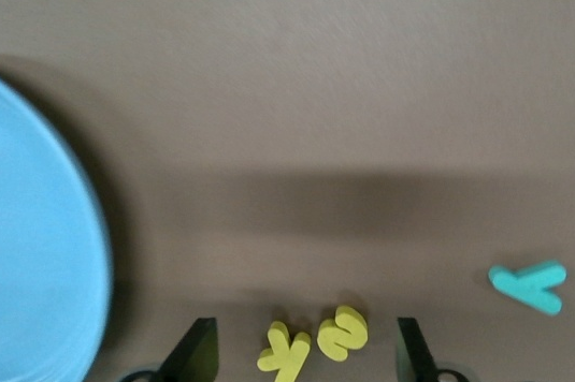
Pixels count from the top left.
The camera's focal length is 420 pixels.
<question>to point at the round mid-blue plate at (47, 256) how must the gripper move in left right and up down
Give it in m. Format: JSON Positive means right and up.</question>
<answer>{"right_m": -0.128, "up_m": 0.021}</answer>
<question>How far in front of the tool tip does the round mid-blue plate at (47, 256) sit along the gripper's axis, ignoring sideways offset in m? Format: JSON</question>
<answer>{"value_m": 0.038}</answer>
